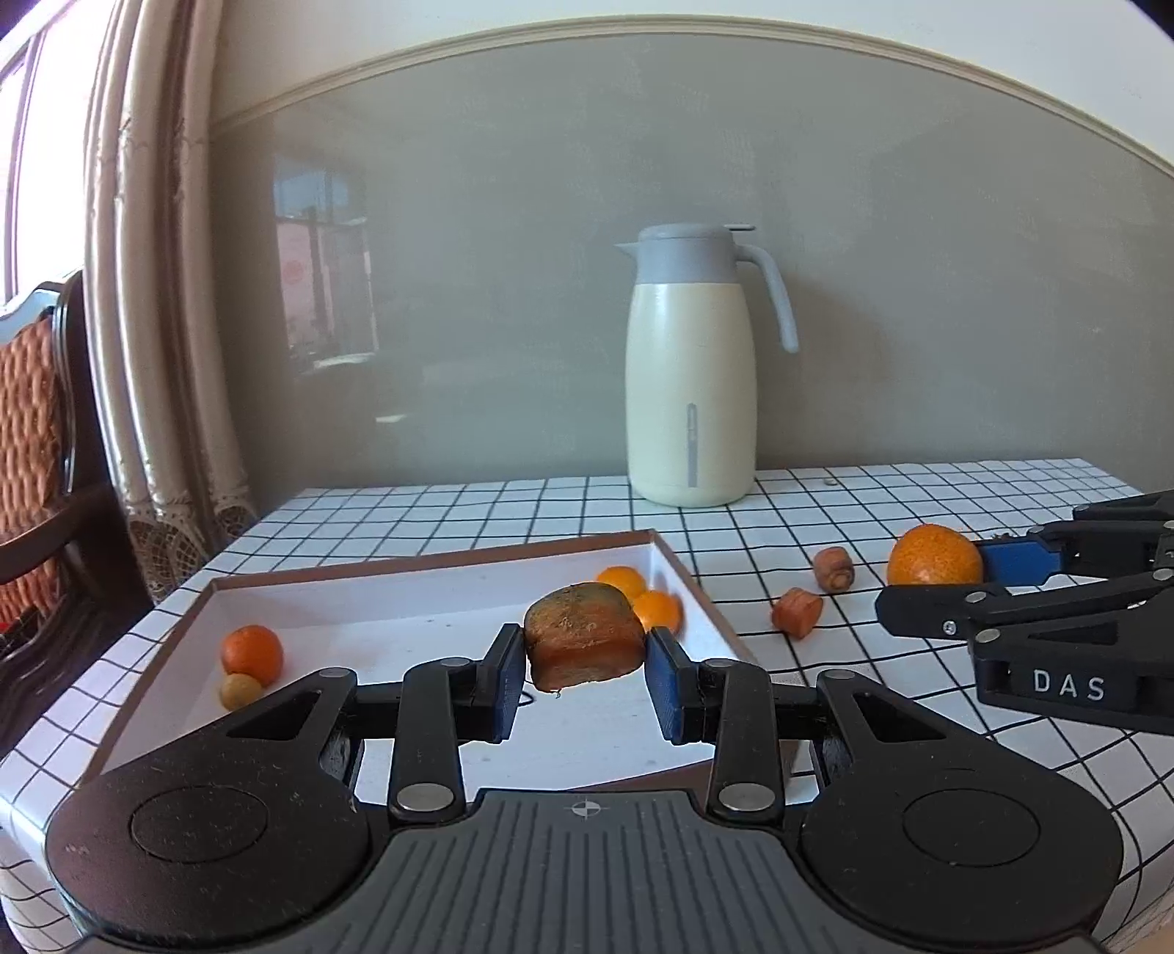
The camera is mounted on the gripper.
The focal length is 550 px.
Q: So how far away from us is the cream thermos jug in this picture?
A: 19.0 in
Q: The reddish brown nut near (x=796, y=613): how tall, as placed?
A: 1.0 in
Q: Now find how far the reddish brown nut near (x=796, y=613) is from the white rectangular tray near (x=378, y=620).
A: 11.1 in
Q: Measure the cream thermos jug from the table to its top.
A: 10.2 in
